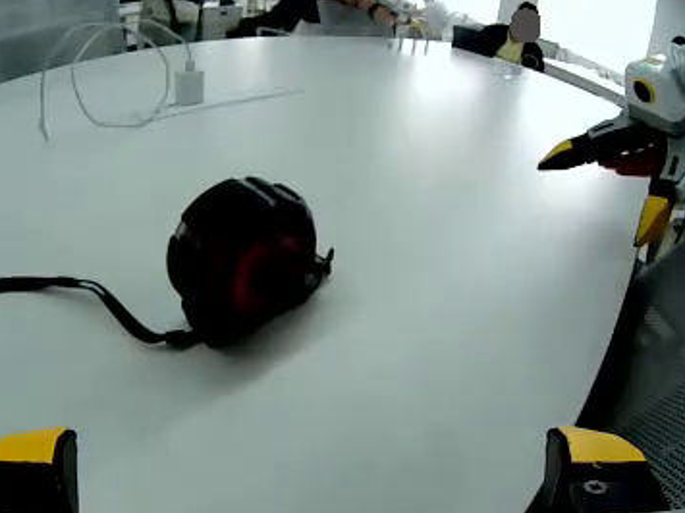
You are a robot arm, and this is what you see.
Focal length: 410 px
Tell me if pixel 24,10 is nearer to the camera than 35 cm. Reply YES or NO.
NO.

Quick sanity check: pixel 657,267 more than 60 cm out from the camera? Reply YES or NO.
NO.

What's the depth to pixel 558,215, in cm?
43.6

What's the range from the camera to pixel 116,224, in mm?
309

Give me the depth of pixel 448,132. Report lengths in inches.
24.0

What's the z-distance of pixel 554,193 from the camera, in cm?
48.6

